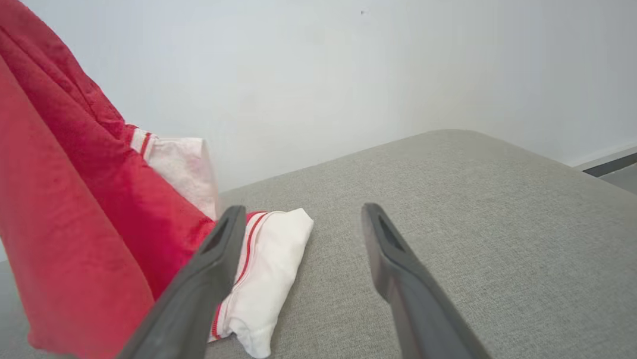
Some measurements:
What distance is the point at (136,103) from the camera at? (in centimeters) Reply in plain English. Relative to the camera, the point at (136,103) sits at a depth of 55.8 cm.
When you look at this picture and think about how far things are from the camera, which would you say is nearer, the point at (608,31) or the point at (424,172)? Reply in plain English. Weighing the point at (608,31) against the point at (424,172) for camera distance, the nearer is the point at (424,172).
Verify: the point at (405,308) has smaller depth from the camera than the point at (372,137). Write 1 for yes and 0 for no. 1
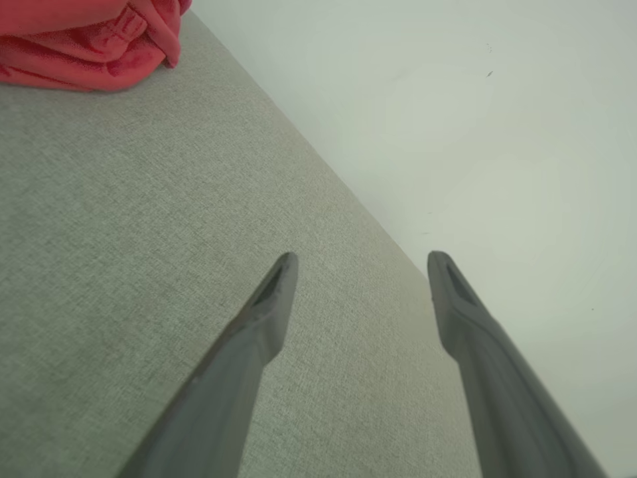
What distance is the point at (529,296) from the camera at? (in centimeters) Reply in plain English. Relative to the camera, the point at (529,296) sits at a depth of 66.3 cm.
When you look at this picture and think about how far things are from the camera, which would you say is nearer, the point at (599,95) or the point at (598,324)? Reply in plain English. Weighing the point at (599,95) against the point at (598,324) for camera distance, the nearer is the point at (599,95).
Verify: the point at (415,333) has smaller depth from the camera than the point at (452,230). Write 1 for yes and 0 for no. 1
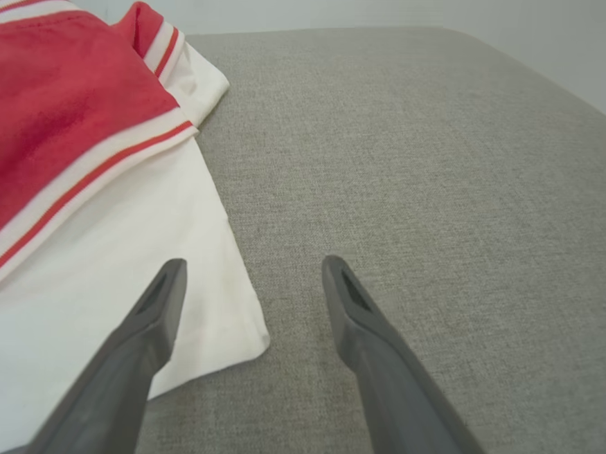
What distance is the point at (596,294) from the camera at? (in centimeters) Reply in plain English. Relative to the camera, the point at (596,294) sits at a depth of 15.4 cm.
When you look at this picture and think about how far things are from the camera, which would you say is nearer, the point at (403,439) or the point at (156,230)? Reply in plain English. Weighing the point at (403,439) against the point at (156,230) for camera distance, the nearer is the point at (403,439).
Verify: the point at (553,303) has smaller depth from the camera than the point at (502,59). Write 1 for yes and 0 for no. 1
